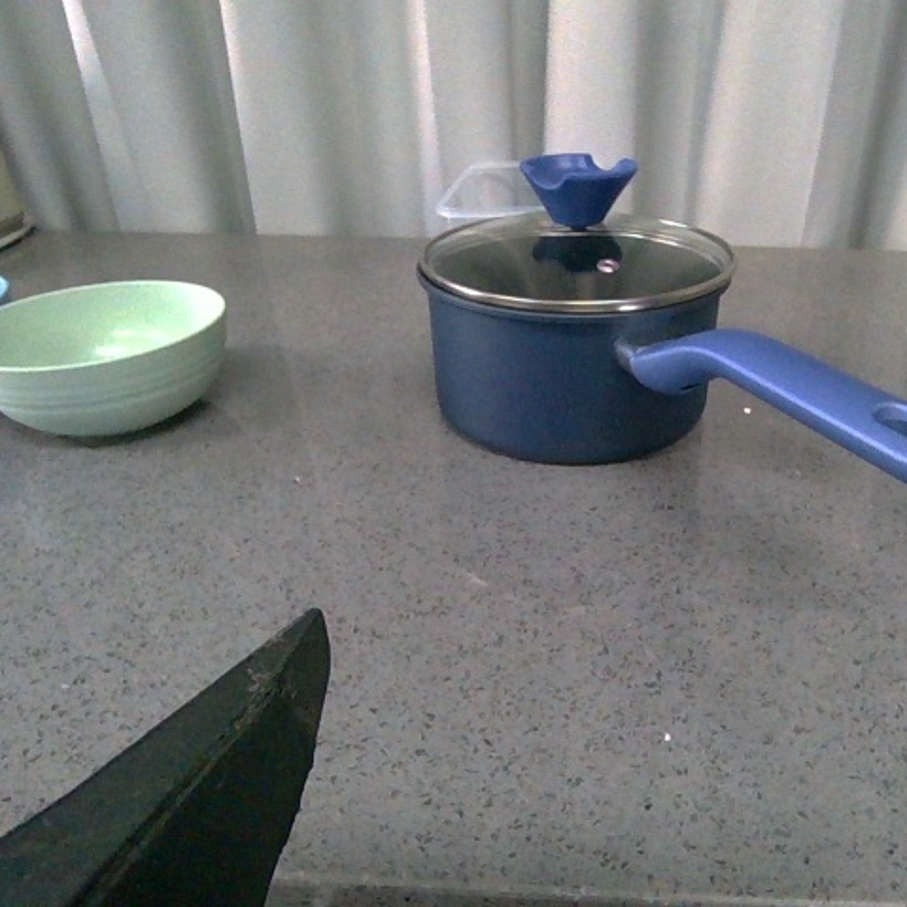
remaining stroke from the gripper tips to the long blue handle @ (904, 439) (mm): 123
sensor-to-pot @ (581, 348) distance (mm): 355
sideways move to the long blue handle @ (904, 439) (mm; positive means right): 94
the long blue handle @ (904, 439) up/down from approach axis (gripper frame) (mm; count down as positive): 37
